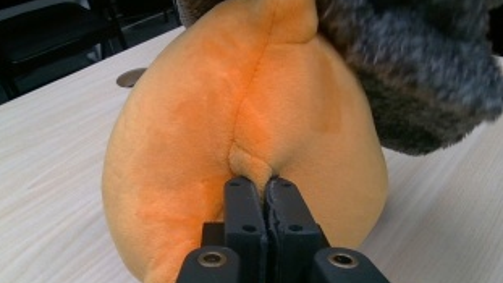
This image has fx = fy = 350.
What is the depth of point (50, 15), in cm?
137.7
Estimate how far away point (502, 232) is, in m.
0.208
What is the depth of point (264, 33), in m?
0.117
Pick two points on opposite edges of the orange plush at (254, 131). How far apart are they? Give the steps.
Actual size: about 10.0 cm
Endpoints: (104, 172), (367, 102)
Size in the image = sqrt((367 - 104)^2 + (172 - 102)^2) = 272 px
